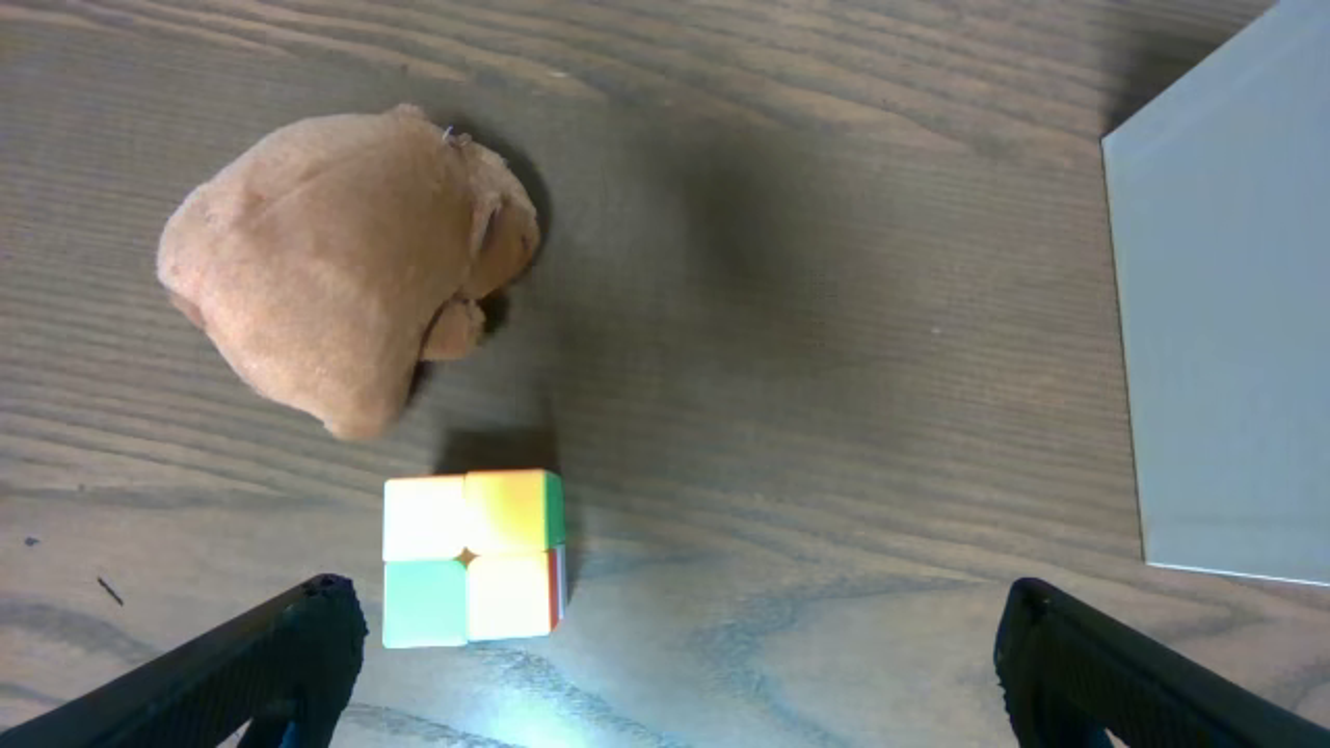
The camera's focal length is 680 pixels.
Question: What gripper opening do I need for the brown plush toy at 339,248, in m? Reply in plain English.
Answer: Width-wise, the brown plush toy at 339,248 comes in at 0.098 metres.

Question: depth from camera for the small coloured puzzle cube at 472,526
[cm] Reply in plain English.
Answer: The depth of the small coloured puzzle cube at 472,526 is 20.3 centimetres.

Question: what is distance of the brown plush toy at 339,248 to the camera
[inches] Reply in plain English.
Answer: The range from the camera to the brown plush toy at 339,248 is 7.3 inches.

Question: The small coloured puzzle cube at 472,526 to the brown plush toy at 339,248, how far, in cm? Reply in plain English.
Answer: A string stretched from the small coloured puzzle cube at 472,526 to the brown plush toy at 339,248 would measure 8.8 centimetres.

